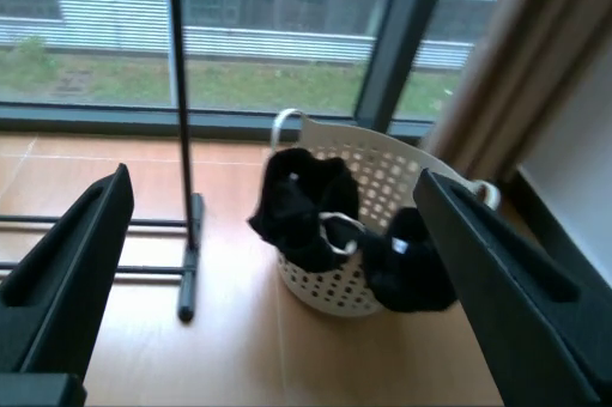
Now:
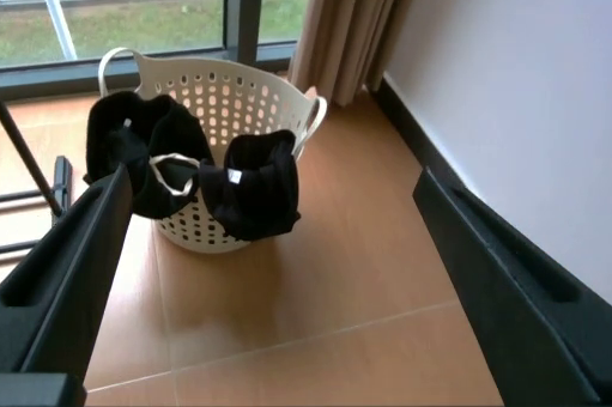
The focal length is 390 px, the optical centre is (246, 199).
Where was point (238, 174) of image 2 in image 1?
[403, 244]
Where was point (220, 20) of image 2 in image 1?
[357, 93]
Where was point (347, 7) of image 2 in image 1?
[499, 99]
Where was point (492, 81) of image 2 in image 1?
out of view
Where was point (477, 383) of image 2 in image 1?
out of view
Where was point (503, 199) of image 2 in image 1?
out of view
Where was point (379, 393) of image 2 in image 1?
out of view
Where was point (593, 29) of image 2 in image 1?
out of view
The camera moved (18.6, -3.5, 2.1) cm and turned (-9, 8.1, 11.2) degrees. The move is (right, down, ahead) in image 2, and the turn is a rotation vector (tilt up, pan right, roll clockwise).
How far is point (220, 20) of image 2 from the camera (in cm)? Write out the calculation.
Match in image 1: (357, 93)
Lens distortion: small
Without the rotation = (357, 93) rotated by (9, -8.1, -11.2) degrees = (275, 13)
Disparity in x = 275 - 220 = 55 px
Pixels from centre = 275 - 246 = 29 px
Depth = (focal length * move right - pixels from centre * move ahead) / disparity = (390 * 18.6 - 29 * 2.1) / 55 = (7254 - 60.9) / 55 = 7193.1 / 55 = 130.8 cm
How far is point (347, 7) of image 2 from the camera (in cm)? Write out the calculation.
Match in image 1: (499, 99)
Lens distortion: small
Without the rotation = (499, 99) rotated by (9, -8.1, -11.2) degrees = (411, -1)
Disparity in x = 411 - 347 = 64 px
Pixels from centre = 411 - 246 = 165 px
Depth = (focal length * move right - pixels from centre * move ahead) / disparity = (390 * 18.6 - 165 * 2.1) / 64 = (7254 - 346.5) / 64 = 6907.5 / 64 = 107.9 cm
